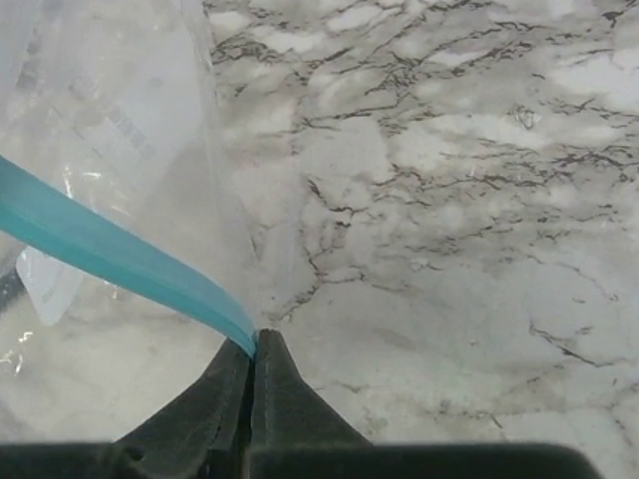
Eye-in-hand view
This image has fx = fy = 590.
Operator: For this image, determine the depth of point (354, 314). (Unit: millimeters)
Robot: about 256mm
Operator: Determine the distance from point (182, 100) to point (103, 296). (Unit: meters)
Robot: about 0.119m
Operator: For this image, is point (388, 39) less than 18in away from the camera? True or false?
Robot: true
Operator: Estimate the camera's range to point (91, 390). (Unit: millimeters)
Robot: about 329mm
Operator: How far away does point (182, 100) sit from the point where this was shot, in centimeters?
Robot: about 29.5cm
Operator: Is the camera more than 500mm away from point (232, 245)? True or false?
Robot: false
